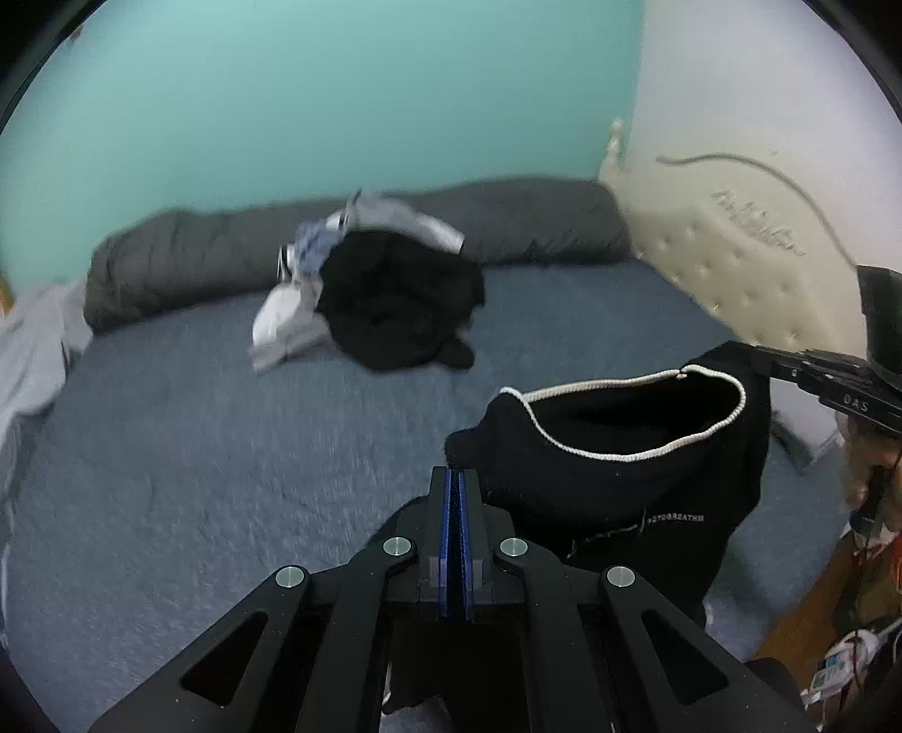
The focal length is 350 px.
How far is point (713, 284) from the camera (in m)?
0.887
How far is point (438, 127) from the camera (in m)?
0.936
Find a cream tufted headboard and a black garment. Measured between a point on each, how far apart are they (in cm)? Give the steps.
Cream tufted headboard: pixel (728, 227), depth ≈ 76.5 cm
Black garment: pixel (396, 299), depth ≈ 72.1 cm
Difference across the image ≈ 105.3 cm
Depth difference = 76.5 - 72.1 = 4.4 cm
Total distance = sqrt(difference across the image^2 + depth difference^2) = sqrt(105.3^2 + 4.4^2) = 105.4 cm
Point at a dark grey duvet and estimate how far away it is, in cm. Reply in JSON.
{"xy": [183, 474], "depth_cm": 41.7}
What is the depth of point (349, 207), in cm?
78.8
